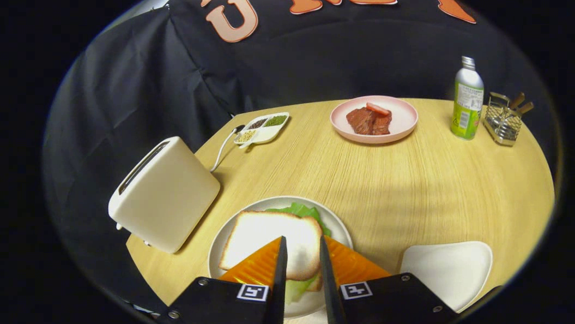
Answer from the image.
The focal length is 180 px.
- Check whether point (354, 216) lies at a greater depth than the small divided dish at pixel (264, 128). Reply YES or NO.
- NO
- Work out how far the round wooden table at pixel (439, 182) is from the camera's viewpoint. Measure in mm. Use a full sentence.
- The round wooden table at pixel (439, 182) has a depth from the camera of 195 millimeters.
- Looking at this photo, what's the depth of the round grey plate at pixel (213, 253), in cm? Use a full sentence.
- The range from the camera to the round grey plate at pixel (213, 253) is 20.4 centimeters.
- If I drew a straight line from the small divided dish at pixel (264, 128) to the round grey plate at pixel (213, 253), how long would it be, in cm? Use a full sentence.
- As the crow flies, the small divided dish at pixel (264, 128) to the round grey plate at pixel (213, 253) is 41.3 centimeters.
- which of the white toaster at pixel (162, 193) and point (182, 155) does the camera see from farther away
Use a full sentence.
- In terms of distance to the camera, between the white toaster at pixel (162, 193) and point (182, 155) the larger belongs to point (182, 155).
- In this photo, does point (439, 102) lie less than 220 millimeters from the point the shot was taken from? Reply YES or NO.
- NO
